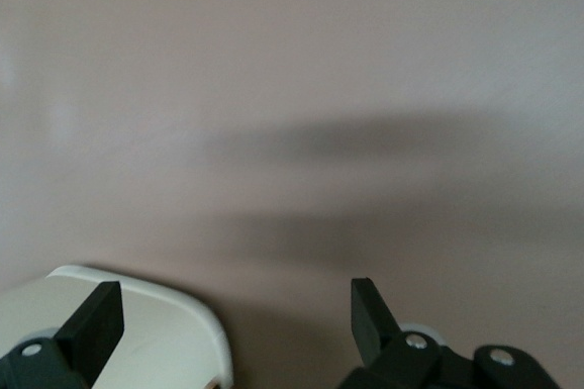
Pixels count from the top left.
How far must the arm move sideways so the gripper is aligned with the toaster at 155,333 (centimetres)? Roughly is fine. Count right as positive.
-7
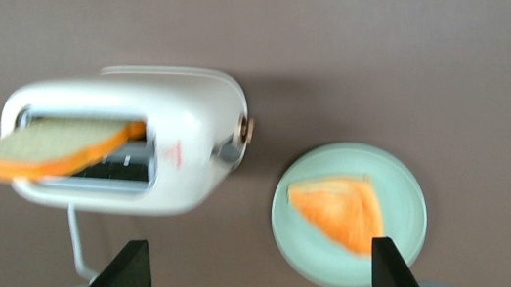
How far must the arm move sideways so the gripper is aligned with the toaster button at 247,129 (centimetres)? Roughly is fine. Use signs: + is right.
-4
